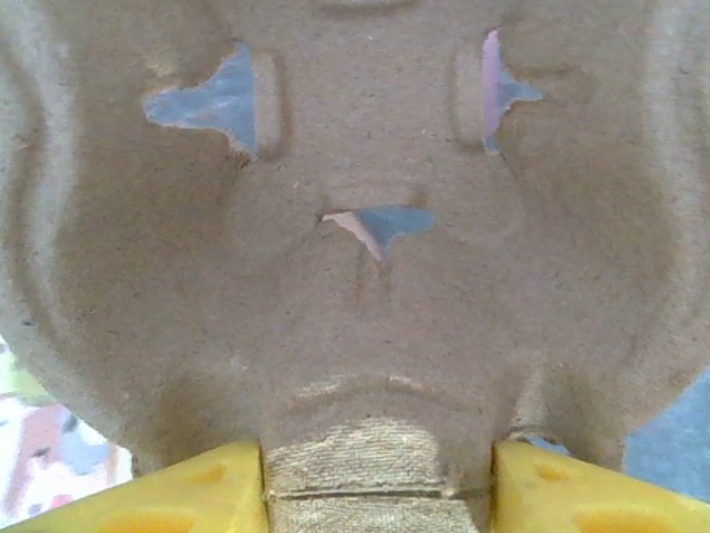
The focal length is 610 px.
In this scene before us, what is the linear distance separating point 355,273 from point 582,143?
4.2cm

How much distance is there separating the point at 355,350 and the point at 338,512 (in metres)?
0.023

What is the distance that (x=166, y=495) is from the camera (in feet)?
0.246

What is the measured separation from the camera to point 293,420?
88mm

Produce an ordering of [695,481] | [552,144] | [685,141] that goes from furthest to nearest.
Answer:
1. [695,481]
2. [552,144]
3. [685,141]

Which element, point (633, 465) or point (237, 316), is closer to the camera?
point (237, 316)

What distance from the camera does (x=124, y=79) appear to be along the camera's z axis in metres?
0.091

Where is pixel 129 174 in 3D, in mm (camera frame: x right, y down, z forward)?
(-34, -14, 93)

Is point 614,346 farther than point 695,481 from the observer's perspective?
No

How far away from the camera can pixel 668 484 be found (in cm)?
38.2

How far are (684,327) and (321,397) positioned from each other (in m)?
0.052

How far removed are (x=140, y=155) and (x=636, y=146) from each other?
0.073m

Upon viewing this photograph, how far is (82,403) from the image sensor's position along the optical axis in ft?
0.288

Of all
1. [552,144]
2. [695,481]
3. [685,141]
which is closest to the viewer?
[685,141]

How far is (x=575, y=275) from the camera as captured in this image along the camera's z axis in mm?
96

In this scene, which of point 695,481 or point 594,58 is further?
point 695,481

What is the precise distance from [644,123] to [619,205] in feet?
0.043

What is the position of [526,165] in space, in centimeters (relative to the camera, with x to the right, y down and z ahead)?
(3.1, -1.8, 10.6)

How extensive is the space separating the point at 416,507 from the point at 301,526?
0.055 feet

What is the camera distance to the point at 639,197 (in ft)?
0.274

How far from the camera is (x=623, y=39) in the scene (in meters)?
0.081

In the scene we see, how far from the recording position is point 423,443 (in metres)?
0.087

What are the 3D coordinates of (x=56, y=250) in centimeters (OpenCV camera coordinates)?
(-4.1, -0.2, 8.5)
